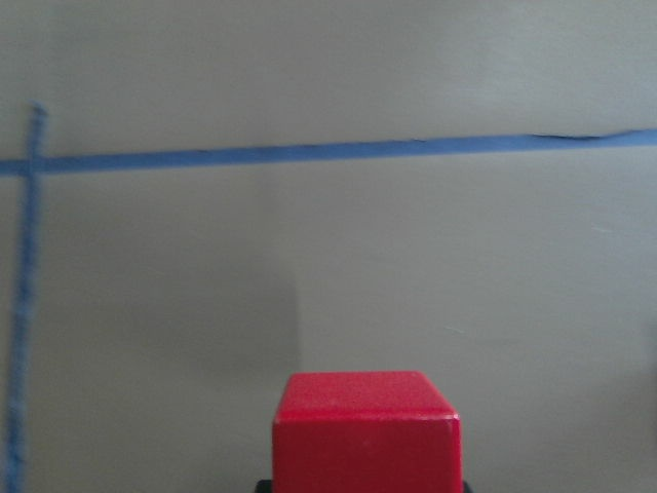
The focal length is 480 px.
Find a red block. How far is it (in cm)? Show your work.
Pixel: (356, 431)
Edges: (273, 432), (459, 432)
Span in pixels = 459 - 273 = 186 px
Real span: about 5.1 cm
Distance from the camera = focal length * real span / span in pixels = 480 * 5.1 / 186 = 13.2 cm
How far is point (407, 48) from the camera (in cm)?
28.3
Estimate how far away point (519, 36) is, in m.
0.29
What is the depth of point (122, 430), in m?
0.25
